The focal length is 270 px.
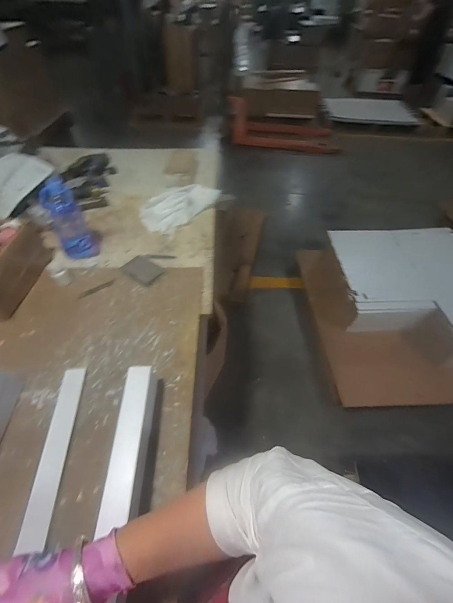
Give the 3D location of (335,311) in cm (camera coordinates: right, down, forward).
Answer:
(65.7, 6.1, 162.1)

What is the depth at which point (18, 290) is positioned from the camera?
0.69 m

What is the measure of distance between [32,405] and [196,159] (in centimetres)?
116.1

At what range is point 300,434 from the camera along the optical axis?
1387 mm

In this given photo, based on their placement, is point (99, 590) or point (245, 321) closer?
point (99, 590)

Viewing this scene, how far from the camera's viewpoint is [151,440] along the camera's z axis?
49.4 cm

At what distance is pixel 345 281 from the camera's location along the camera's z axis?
1.58 metres

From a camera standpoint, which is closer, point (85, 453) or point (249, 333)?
point (85, 453)

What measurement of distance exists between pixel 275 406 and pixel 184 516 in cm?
123.1

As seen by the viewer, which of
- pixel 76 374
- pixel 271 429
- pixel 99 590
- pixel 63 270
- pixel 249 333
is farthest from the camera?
pixel 249 333

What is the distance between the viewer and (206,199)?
101.9 centimetres

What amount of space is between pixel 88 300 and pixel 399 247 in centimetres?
179.2

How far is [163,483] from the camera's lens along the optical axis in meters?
0.45

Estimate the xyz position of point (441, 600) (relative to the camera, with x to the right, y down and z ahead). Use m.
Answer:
(0.090, 0.126, 0.113)

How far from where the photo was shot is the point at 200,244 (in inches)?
34.49

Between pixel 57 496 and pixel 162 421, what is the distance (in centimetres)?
19.2

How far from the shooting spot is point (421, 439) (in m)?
1.38

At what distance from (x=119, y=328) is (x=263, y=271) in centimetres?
167.0

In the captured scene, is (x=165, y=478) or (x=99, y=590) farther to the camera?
(x=165, y=478)

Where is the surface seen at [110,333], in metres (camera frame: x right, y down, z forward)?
(-0.278, 0.078, 0.647)

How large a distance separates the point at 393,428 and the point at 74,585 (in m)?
1.59

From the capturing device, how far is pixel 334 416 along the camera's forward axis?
1.40 m

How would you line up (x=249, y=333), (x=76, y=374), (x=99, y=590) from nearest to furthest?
(x=99, y=590) → (x=76, y=374) → (x=249, y=333)
